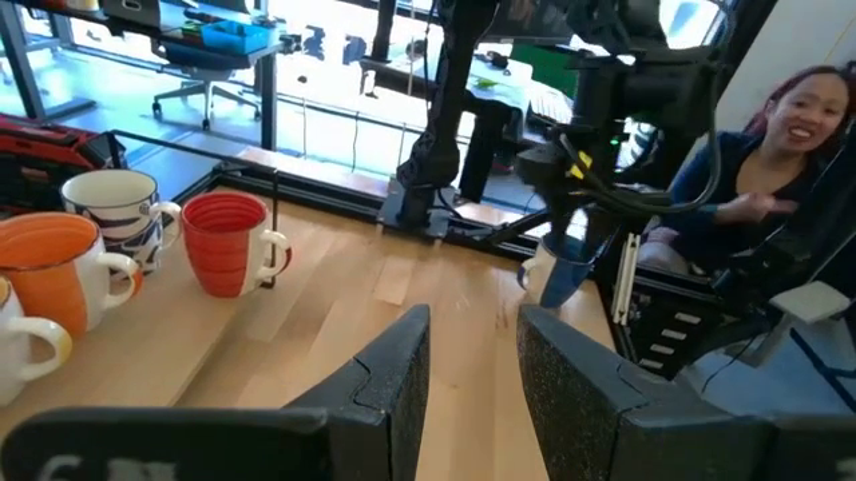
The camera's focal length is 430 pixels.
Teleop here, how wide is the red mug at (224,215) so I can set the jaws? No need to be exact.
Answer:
101 mm wide.
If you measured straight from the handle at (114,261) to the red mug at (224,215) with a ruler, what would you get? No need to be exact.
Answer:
I get 120 mm.
